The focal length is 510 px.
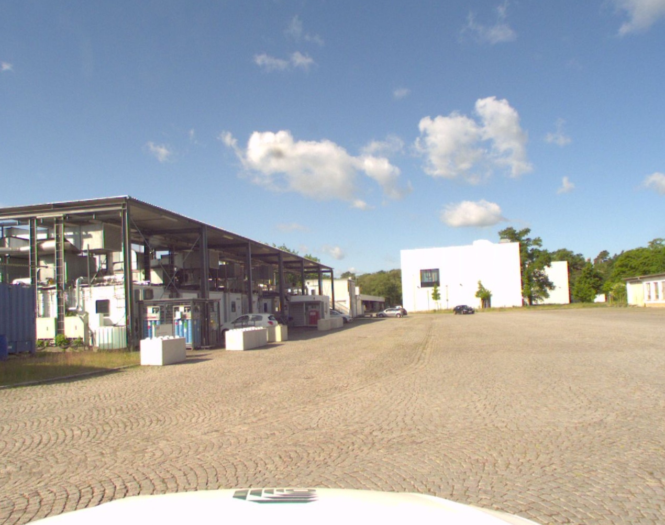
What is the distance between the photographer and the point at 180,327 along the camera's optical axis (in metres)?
21.9

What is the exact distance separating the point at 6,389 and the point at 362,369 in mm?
8864

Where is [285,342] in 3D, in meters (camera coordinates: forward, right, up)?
(25.50, -2.58, -4.04)

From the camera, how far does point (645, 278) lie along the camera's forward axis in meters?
75.4

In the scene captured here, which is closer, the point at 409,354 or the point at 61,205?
the point at 409,354

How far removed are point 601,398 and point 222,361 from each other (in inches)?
444

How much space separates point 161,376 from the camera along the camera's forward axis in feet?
41.7

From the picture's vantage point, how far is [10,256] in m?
23.8

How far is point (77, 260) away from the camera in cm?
2437

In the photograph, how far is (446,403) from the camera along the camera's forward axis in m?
7.89

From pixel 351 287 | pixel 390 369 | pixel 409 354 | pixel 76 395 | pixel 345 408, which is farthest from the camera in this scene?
pixel 351 287

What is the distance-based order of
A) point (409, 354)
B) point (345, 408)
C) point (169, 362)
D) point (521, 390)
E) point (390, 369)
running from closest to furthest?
point (345, 408)
point (521, 390)
point (390, 369)
point (169, 362)
point (409, 354)

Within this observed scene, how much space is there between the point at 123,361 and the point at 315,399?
355 inches

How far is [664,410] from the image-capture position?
694cm

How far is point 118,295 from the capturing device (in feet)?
73.4

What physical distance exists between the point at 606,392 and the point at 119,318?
19.8 metres

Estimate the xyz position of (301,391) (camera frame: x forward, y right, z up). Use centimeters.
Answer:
(1011, -68, -257)

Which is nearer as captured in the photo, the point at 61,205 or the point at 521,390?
the point at 521,390

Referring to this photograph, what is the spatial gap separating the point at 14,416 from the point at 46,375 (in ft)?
17.0

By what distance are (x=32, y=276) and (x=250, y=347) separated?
449 inches

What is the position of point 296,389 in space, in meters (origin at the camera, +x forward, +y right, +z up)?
(10.53, -0.83, -2.64)

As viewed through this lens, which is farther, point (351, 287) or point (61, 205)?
point (351, 287)

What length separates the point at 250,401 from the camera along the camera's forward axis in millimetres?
9149
